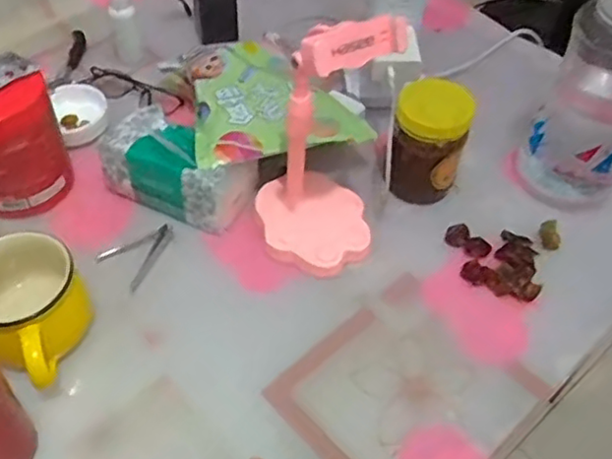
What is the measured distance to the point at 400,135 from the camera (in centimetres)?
63.7

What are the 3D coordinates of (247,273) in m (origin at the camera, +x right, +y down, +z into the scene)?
(-0.057, 0.041, 0.629)

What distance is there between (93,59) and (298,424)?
21.16 inches

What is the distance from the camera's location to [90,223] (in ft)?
2.168

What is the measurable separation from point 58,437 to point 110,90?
0.445 metres

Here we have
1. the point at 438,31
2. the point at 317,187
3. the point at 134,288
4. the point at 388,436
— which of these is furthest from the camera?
the point at 438,31

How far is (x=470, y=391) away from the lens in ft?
1.871

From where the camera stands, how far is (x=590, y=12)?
1.827 feet

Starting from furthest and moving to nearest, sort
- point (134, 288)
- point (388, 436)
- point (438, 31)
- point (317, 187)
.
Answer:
1. point (438, 31)
2. point (317, 187)
3. point (134, 288)
4. point (388, 436)

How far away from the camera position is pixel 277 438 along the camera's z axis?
53.5 centimetres

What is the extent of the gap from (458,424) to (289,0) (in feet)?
2.578

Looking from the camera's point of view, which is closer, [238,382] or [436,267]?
[238,382]

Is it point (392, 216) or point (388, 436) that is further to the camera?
point (392, 216)

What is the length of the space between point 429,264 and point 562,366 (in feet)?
0.486

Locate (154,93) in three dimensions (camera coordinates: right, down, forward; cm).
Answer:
(-17.9, -16.2, 76.2)

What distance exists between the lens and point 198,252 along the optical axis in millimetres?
635

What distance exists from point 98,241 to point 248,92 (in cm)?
21.6

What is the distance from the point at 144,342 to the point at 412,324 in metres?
0.241

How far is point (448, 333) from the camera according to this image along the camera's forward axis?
0.603 m

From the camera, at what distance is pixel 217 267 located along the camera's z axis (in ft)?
2.066

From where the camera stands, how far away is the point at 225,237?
2.131 feet

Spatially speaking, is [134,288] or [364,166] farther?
[364,166]

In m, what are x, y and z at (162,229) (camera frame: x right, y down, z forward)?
(-0.142, -0.001, 0.642)
